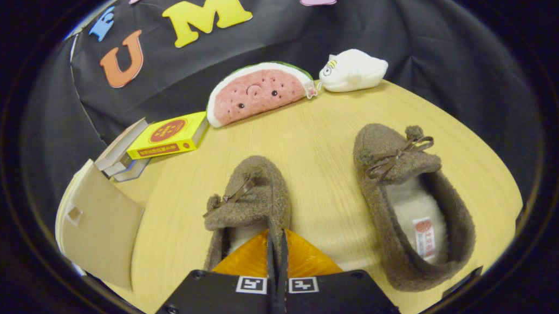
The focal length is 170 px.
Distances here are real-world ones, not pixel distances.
The direct distance between pixel <169, 234> and pixel <180, 222> works out to four centimetres.
The picture puts pixel <296, 104> at a depth of forty-eight centimetres.
In the real scene, pixel <306, 26> and pixel <389, 85> are separated by forty-five centimetres, point to point.
The distance from the camera to pixel <365, 58> comes out to thirty-five centimetres.
